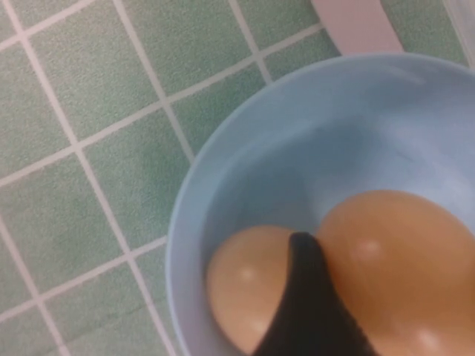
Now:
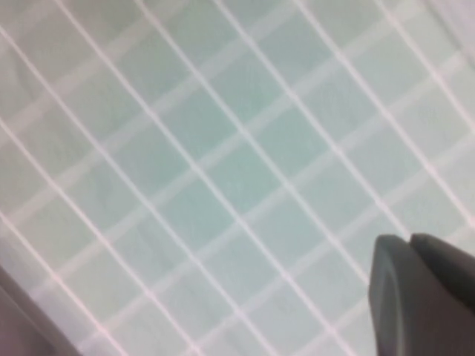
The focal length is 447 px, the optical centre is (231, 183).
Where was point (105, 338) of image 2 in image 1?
out of view
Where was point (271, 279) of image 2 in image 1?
out of view
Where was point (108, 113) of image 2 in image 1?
out of view
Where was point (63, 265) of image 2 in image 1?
out of view
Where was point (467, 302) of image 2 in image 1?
on the gripper
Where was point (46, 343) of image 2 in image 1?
out of view
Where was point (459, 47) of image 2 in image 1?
out of view
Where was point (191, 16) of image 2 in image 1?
out of view
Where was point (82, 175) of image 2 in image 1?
out of view
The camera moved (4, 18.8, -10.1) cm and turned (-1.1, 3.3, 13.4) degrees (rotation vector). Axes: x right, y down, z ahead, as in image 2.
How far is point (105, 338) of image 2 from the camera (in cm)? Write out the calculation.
Match in image 1: out of view, so can't triangulate
Estimated depth ≈ 30.4 cm
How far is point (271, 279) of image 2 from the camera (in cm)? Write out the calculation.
Match in image 1: out of view, so can't triangulate
Estimated depth ≈ 30.2 cm
